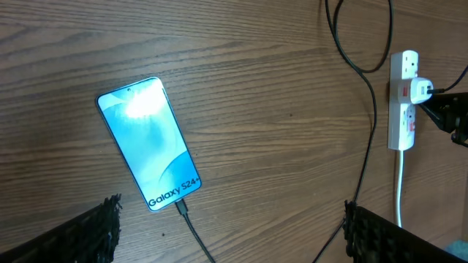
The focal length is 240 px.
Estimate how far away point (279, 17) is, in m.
0.362
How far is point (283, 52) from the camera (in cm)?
37.2
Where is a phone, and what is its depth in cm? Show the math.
Location: (137, 112)
Endpoints: (125, 86), (181, 198)
Apparent span = sqrt((181 - 125)^2 + (198 - 86)^2) = 125 px
Physical span: about 15.6 cm
Depth = focal length * physical span / apparent span = 240 * 15.6 / 125 = 30.0 cm
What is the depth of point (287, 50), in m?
0.374
